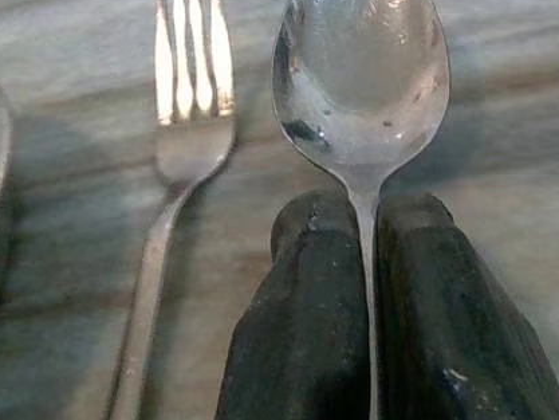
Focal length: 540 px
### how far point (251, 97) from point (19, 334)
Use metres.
0.078

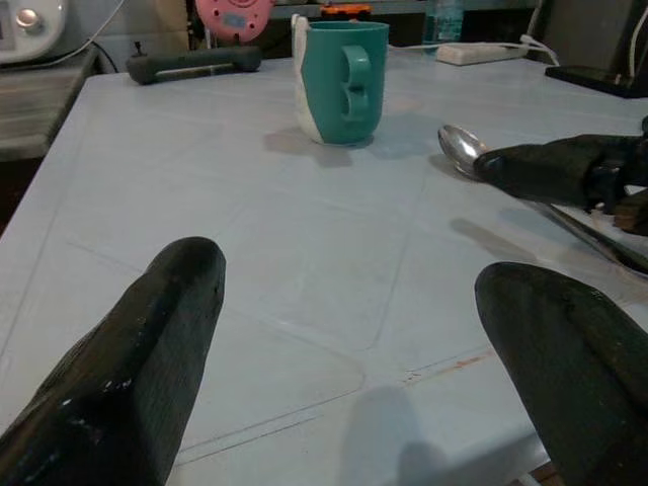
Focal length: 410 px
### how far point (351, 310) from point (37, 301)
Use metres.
0.158

